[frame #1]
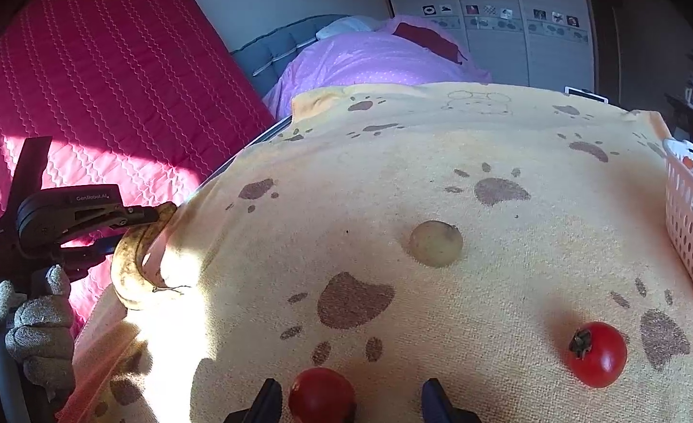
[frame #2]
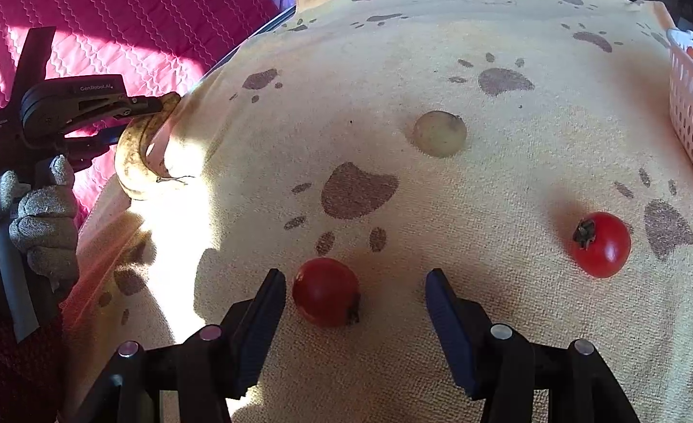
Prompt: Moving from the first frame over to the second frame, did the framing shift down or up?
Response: down

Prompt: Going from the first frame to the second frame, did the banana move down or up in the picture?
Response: up

